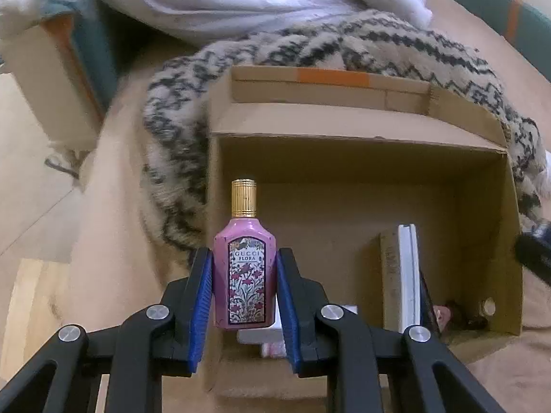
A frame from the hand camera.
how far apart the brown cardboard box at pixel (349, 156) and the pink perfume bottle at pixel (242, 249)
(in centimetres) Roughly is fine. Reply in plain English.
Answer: The actual distance between the brown cardboard box at pixel (349, 156) and the pink perfume bottle at pixel (242, 249) is close to 16 cm.
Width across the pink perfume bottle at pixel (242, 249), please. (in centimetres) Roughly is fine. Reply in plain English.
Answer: The pink perfume bottle at pixel (242, 249) is roughly 2 cm across.
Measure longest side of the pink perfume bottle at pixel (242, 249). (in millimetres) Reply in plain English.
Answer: In real life, the pink perfume bottle at pixel (242, 249) is about 60 mm long.
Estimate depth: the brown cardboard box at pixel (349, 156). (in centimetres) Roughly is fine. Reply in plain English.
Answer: The camera sees the brown cardboard box at pixel (349, 156) at a depth of 24 cm.
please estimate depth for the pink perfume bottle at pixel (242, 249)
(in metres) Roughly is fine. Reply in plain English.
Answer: From the viewpoint of this photo, the pink perfume bottle at pixel (242, 249) is 0.11 m away.
